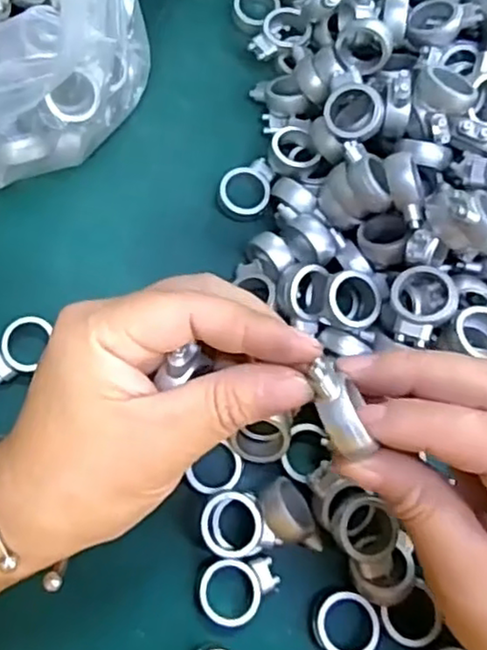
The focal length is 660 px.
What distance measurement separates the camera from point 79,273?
321 mm

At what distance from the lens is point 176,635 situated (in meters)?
0.289

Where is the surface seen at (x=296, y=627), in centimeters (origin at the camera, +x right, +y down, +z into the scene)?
(2.0, 12.5, 30.1)

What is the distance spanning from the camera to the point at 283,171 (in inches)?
12.64

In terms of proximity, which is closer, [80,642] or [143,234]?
[80,642]

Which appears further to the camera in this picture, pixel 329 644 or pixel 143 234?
pixel 143 234

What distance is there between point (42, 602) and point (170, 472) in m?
0.121

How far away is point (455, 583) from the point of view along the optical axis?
223 mm

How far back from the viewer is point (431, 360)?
0.225m

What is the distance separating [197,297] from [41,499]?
0.260 ft

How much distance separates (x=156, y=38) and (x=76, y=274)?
0.141 meters

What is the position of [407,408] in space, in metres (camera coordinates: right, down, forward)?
(0.048, 0.024, 0.214)

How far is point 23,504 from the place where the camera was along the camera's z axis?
0.682 feet

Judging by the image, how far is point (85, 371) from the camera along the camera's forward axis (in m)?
0.205

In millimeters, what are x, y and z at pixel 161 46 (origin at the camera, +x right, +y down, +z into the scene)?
(-46, -156, 346)

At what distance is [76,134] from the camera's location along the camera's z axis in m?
0.289

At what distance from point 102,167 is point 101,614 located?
0.204m

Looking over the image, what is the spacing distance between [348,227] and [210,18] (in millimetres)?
146

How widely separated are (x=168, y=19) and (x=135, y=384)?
0.236 m

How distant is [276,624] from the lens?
29.7 centimetres
